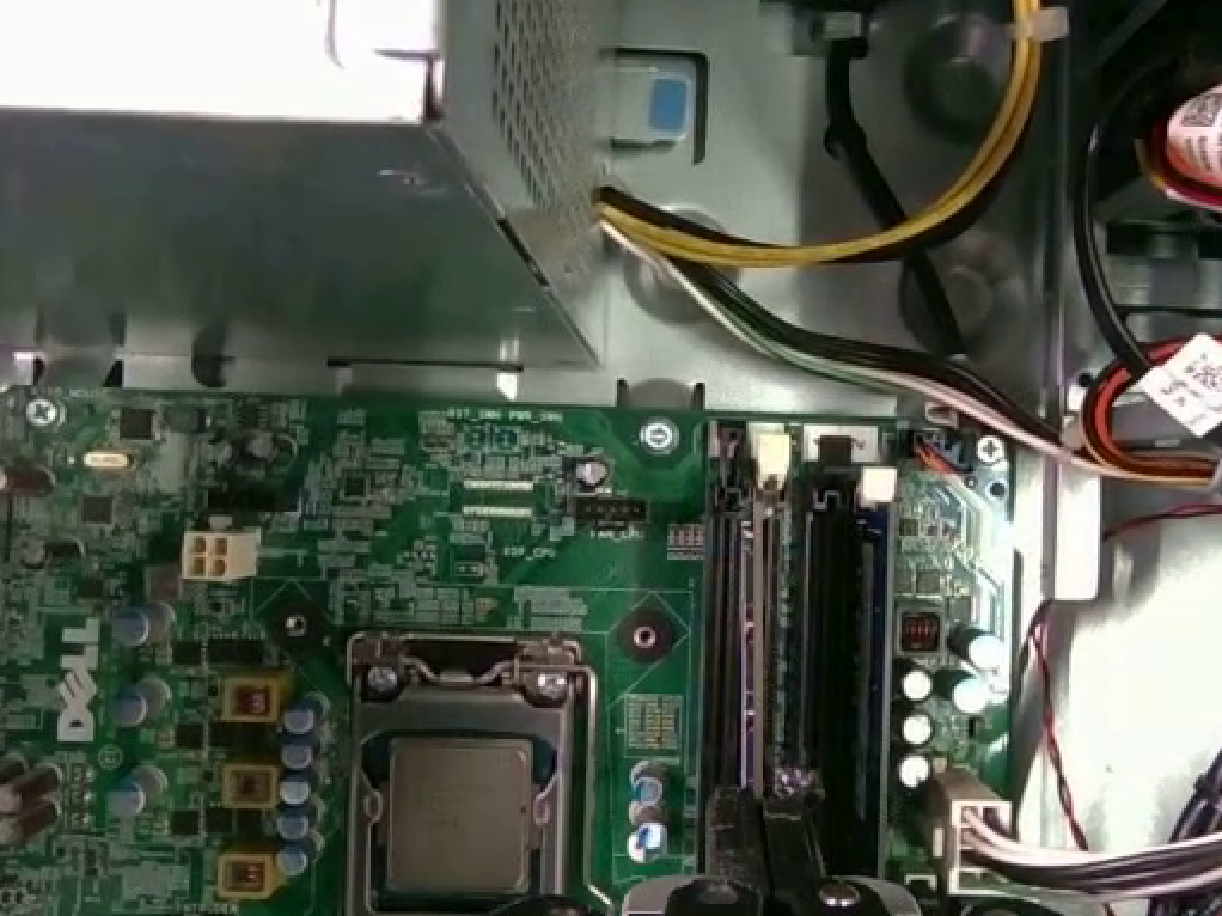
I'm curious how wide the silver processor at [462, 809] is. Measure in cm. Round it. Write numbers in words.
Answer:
three centimetres
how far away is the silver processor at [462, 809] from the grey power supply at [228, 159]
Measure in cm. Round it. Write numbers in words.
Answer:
sixteen centimetres
